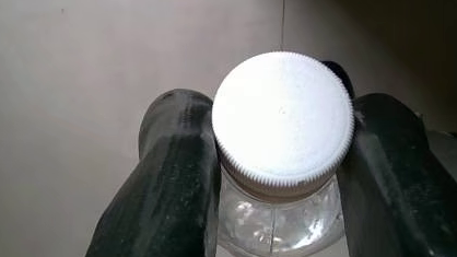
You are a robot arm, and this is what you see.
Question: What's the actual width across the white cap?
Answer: 2.6 centimeters

